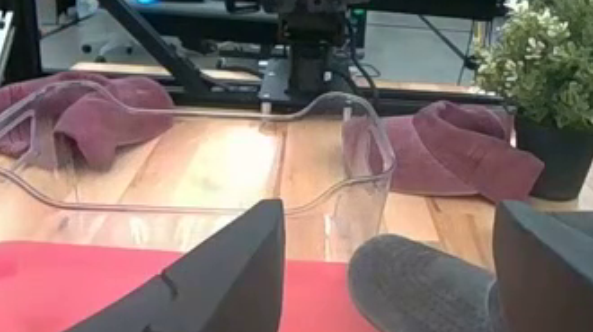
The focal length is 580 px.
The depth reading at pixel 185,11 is 1084 mm.
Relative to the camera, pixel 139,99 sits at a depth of 729 mm.
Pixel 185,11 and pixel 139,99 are 410 mm apart.
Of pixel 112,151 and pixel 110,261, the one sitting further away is pixel 112,151.
